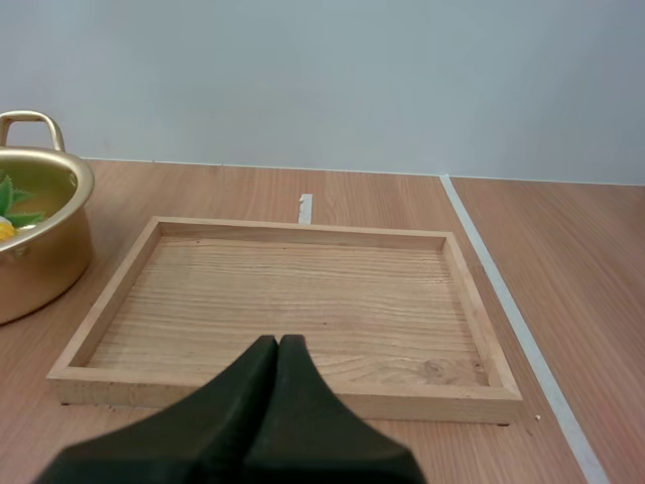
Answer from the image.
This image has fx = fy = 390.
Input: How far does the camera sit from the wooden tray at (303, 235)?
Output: Approx. 0.334 m.
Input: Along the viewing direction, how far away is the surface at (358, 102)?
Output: Approx. 0.417 m.
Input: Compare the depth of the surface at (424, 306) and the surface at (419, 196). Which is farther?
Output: The surface at (419, 196).
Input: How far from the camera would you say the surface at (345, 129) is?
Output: Approx. 0.438 m.
